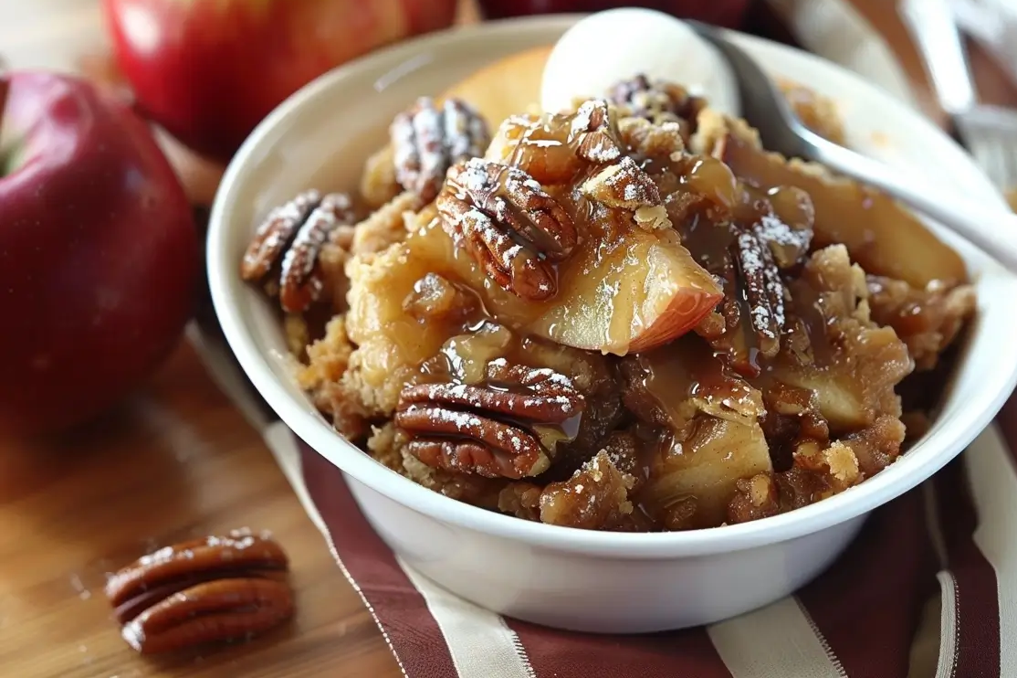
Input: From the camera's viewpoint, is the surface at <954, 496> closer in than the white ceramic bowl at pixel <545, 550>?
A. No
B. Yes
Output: A. No
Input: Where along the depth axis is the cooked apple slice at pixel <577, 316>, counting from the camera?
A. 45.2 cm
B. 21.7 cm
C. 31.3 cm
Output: C. 31.3 cm
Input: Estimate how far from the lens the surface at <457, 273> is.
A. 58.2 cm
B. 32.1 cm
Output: B. 32.1 cm
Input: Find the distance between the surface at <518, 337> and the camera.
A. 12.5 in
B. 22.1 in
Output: A. 12.5 in
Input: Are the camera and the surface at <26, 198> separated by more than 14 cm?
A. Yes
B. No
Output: A. Yes
